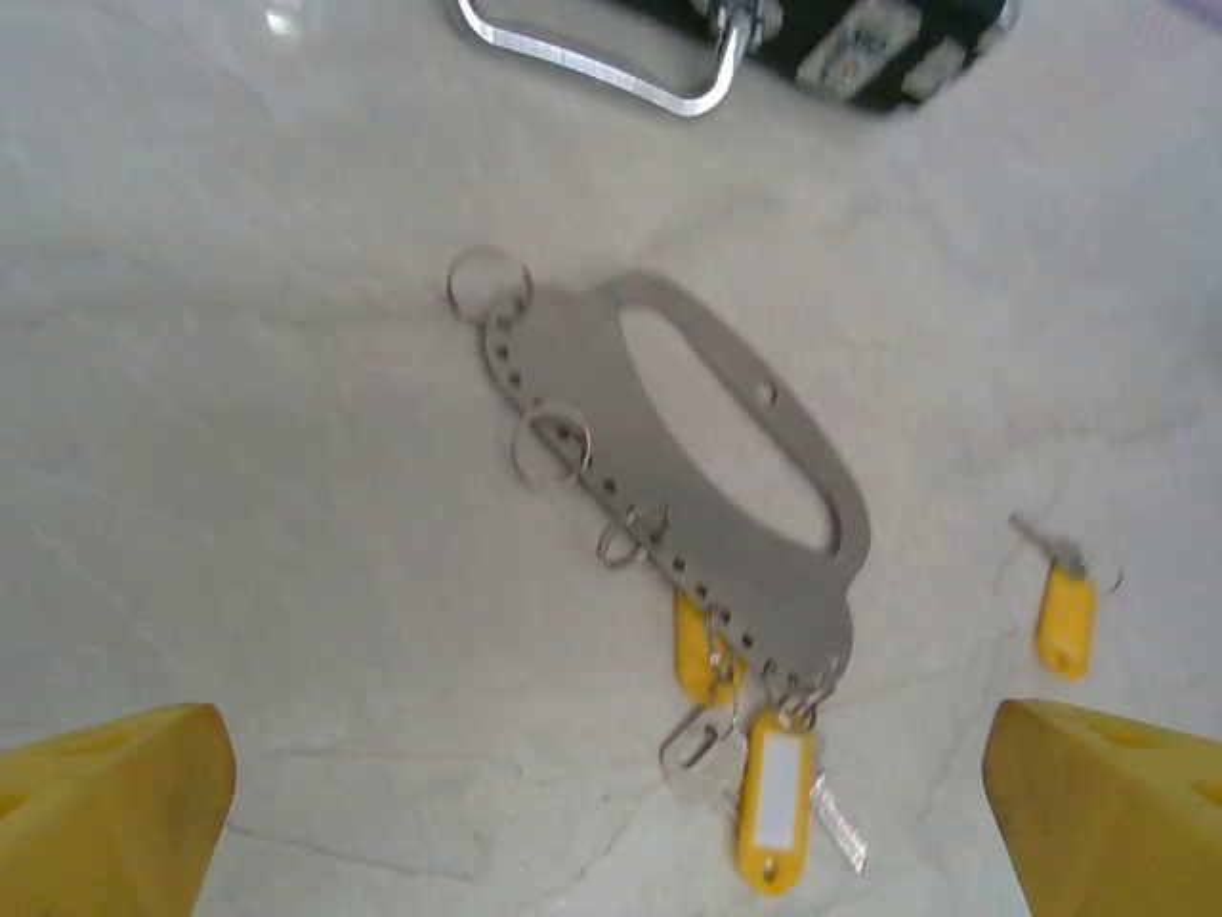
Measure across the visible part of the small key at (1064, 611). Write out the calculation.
Actual span ≈ 5.4 cm
Opposite edges: (1049, 536), (1078, 677)
Span in pixels = sqrt((1078 - 1049)^2 + (677 - 536)^2) = 144 px
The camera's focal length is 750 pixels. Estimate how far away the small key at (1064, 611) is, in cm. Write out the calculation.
Depth = focal length * actual span / span in pixels = 750 * 5.4 / 144 = 28.1 cm
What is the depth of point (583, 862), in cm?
18.6
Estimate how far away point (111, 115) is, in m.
0.187
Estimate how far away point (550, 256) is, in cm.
23.1
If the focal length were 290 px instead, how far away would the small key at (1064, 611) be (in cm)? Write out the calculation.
Depth = focal length * actual span / span in pixels = 290 * 5.4 / 144 = 10.9 cm
